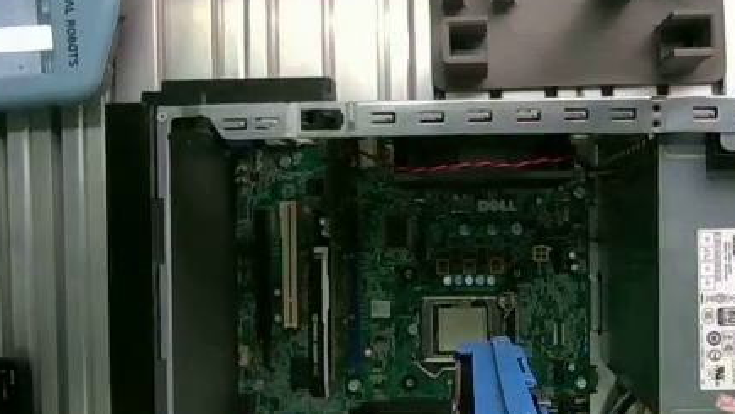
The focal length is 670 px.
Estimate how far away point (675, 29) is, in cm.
44.7
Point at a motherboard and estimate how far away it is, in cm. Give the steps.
Location: (379, 264)
Endpoints: (238, 326), (589, 324)
Apparent size = sqrt((589 - 238)**2 + (326 - 324)**2) = 351 px
True size ~ 24.3 cm
Distance from the camera = focal length * true size / apparent size = 670 * 24.3 / 351 = 46.4 cm
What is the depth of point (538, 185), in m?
0.463
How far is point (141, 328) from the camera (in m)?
0.308
